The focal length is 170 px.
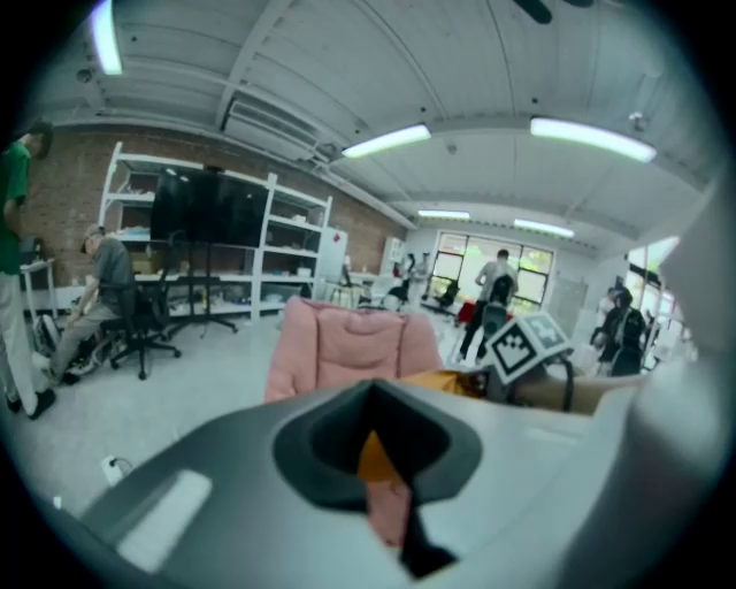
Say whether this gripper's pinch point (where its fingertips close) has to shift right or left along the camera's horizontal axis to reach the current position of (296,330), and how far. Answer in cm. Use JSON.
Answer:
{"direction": "left", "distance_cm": 26.6}

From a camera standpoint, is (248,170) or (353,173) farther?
(353,173)

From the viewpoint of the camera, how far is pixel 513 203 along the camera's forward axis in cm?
244.7

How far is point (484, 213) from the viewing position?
3.650 metres

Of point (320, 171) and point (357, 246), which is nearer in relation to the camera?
point (320, 171)

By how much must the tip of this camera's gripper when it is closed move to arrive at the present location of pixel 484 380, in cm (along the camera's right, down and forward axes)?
(18.3, 8.7, 13.0)

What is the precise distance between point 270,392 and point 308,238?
3.034 metres

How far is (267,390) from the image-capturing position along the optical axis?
0.421 meters

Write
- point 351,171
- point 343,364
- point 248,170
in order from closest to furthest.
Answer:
point 343,364 < point 248,170 < point 351,171

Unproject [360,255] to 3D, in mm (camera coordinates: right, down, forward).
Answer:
(-238, -1033, 4398)

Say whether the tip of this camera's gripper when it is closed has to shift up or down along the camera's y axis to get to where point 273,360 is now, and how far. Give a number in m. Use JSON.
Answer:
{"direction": "down", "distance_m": 0.152}

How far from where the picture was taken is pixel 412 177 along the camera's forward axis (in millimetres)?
2979

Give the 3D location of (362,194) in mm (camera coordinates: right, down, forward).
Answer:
(-150, -2195, 3448)

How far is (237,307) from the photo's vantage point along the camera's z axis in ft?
6.635

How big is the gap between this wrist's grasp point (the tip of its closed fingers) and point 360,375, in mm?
617

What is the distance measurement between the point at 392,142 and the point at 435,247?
159.80 inches

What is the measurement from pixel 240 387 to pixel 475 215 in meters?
5.587

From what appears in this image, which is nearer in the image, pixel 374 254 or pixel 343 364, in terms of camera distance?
pixel 343 364

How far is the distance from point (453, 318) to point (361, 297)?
279.3 centimetres

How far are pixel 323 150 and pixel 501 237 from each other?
191.93 inches

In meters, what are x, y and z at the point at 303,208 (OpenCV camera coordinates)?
(-1.241, -1.624, 2.910)

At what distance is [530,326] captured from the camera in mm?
180

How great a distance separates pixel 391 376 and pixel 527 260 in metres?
5.519

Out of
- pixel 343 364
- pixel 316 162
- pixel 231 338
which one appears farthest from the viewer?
pixel 316 162

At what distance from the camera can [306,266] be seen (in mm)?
3066

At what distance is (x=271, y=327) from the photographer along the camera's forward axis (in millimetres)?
2158

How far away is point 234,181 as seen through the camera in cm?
139.1
